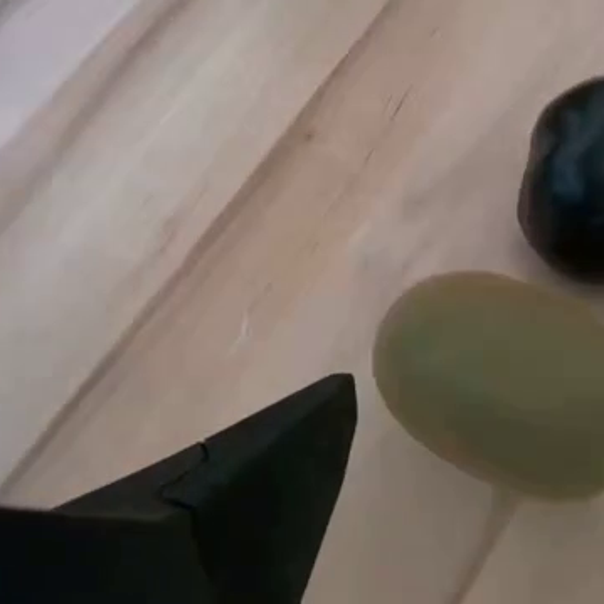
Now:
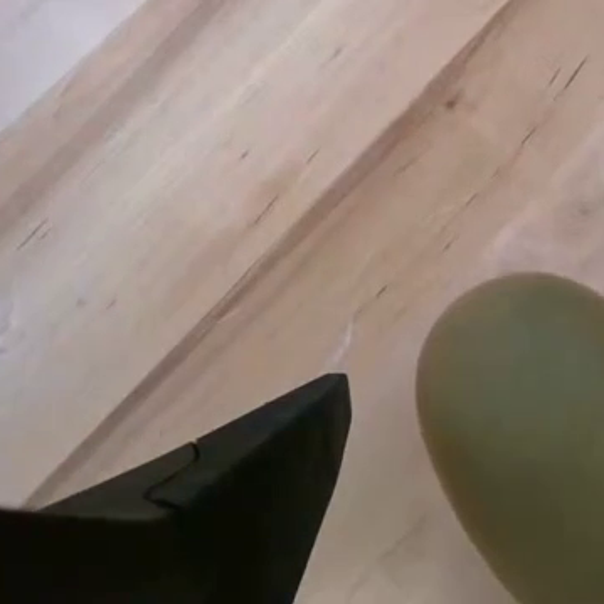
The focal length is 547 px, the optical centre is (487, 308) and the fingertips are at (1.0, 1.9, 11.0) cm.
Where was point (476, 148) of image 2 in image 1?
[331, 167]
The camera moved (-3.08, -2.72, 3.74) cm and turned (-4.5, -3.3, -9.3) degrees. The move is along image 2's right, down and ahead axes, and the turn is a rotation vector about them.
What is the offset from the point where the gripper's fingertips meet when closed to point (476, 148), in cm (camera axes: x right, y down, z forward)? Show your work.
Same point in image 1: (331, 167)
Lens distortion: small
Corrected for the turn = (331, 167) rotated by (4.5, 3.3, 9.3) degrees = (389, 101)
Disparity in x = 389 − 476 = -87 px
Pixels from centre = 389 − 487 = -98 px
Depth = (focal length × move right − pixels from centre × move ahead) / disparity = (547 × (-3.08) − (-98) × 3.74) / (-87) = (-1684.76 − (-366.52)) / (-87) = -1318.24 / (-87) = 15.2 cm
Right of the camera = (x − centre x) × depth / focal length = (476 − 487) × 15.2 / 547 = -0.3 cm
Down from the camera = (y − centre y) × depth / focal length = (148 − 308) × 15.2 / 547 = -4.4 cm
Offset = (right, down, depth) − fingertips = (-0.3, -4.4, 15.2) − (1.0, 1.9, 11.0) = (-1.3, -6.3, 4.2) cm
If I closed now, would that point be between the fingertips? no
